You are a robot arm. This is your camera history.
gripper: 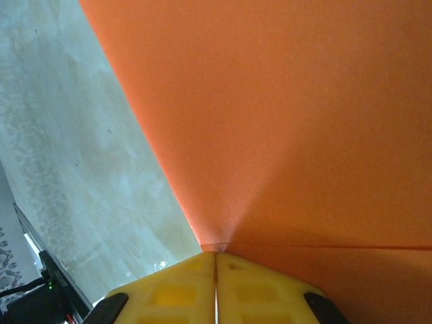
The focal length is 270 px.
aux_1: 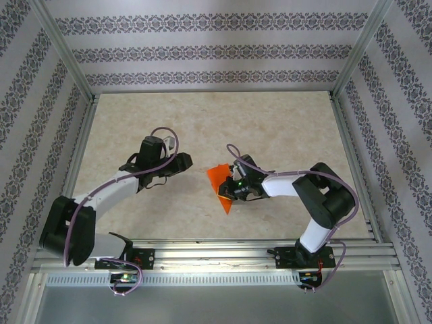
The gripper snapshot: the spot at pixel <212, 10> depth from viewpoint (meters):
0.064
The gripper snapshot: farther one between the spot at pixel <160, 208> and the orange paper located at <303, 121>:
spot at pixel <160, 208>
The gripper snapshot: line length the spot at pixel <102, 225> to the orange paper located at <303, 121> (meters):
0.159
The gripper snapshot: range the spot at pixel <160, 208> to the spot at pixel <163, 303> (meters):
0.049
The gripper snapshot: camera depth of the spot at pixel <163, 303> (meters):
0.068
